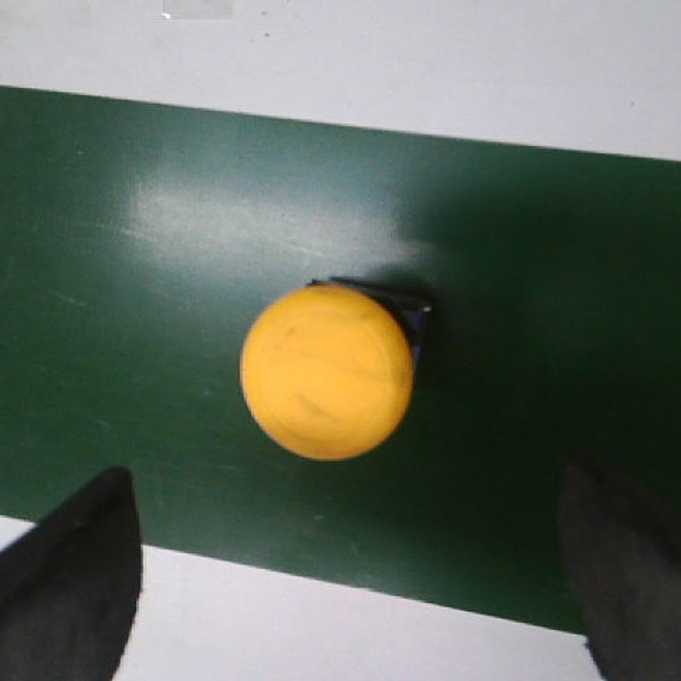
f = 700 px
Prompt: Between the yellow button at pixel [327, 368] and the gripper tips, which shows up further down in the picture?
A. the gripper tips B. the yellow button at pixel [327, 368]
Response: A

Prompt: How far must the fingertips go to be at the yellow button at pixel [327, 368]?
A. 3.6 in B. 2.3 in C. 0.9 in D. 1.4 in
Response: D

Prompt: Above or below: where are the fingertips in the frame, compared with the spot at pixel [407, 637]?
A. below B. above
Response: B

